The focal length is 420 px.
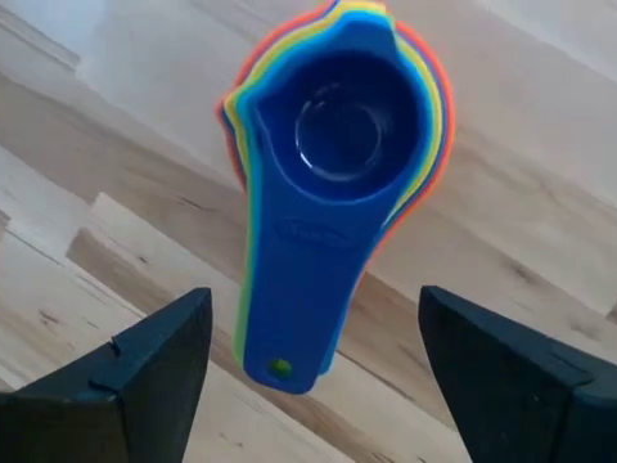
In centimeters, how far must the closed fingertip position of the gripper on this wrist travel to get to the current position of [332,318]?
4.8

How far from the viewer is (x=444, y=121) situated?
14.8cm

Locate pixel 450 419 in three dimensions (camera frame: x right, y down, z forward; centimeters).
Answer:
(7.2, 9.6, 21.6)

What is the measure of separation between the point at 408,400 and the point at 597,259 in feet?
0.372

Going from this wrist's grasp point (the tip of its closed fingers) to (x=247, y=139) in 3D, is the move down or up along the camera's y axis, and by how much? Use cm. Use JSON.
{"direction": "up", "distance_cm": 5.2}

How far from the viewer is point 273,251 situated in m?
0.151

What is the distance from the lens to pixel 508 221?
207 millimetres

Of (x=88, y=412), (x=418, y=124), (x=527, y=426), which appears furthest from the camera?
(x=418, y=124)

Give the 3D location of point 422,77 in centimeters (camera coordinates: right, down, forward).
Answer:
(3.8, -5.1, 14.1)

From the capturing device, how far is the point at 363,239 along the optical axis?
0.147 m

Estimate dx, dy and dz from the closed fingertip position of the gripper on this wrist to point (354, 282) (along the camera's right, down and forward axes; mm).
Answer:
(13, -1, 42)

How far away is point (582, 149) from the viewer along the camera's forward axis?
0.663ft

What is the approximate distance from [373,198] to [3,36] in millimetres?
234

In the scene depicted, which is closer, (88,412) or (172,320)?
(88,412)

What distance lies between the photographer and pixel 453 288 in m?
0.212

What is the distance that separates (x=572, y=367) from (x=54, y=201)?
249mm

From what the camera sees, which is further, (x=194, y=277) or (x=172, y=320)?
(x=194, y=277)

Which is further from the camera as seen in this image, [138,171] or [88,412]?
[138,171]

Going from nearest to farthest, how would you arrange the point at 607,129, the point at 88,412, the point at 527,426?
the point at 88,412, the point at 527,426, the point at 607,129

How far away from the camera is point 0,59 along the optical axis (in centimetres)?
22.5

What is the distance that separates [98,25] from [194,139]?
0.275 feet

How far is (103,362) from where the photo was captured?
63 millimetres

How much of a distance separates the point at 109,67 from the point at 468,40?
0.185m

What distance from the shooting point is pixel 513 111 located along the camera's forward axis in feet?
0.668

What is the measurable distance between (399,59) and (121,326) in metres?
0.197

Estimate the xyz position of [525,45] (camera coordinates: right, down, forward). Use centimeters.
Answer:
(10.1, -8.7, 20.1)

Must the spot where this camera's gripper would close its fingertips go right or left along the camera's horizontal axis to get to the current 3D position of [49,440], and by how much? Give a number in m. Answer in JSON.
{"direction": "left", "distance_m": 0.030}
